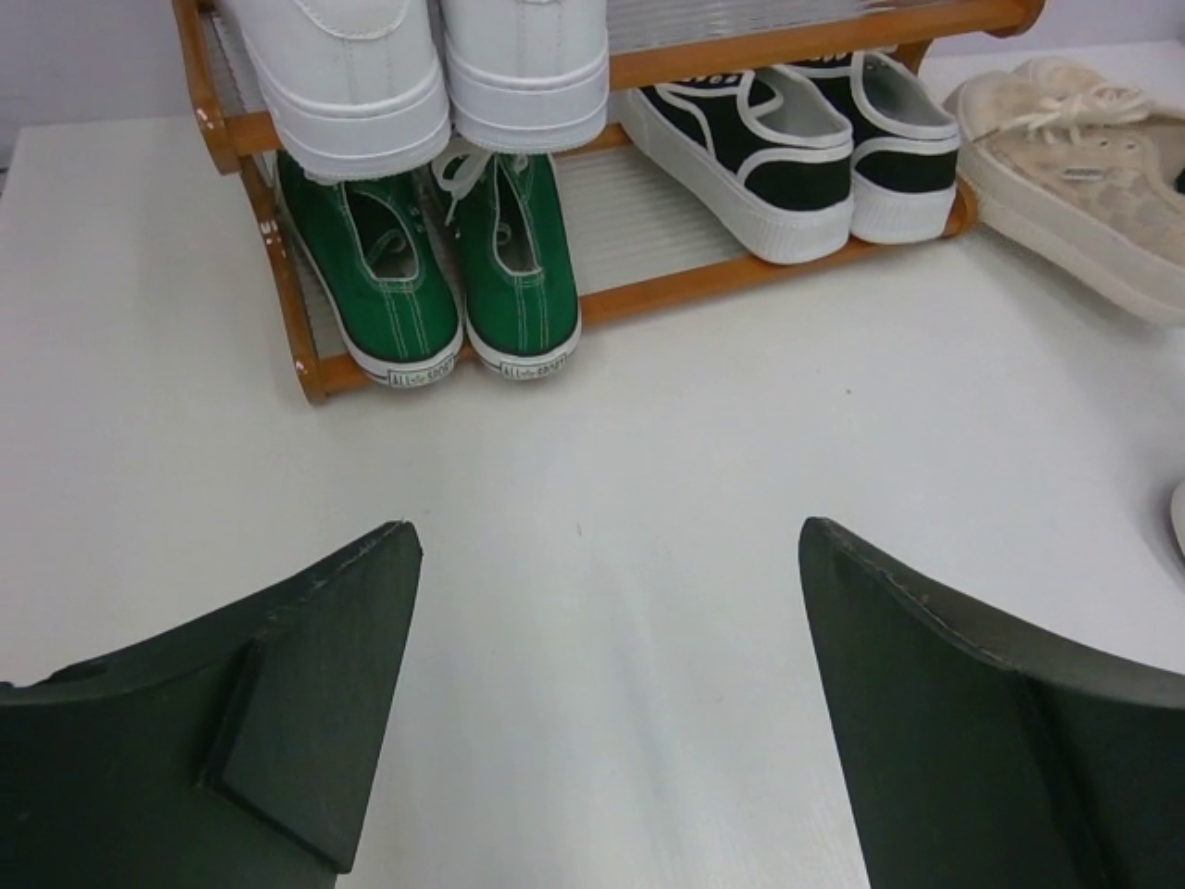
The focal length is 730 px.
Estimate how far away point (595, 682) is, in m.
0.36
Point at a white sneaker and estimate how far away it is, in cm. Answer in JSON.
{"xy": [528, 60], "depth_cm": 29.5}
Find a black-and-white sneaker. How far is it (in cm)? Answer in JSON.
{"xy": [908, 139], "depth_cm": 45.6}
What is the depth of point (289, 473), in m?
0.41
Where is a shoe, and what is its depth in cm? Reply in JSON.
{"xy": [750, 139], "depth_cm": 46.0}
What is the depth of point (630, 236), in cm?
53.2
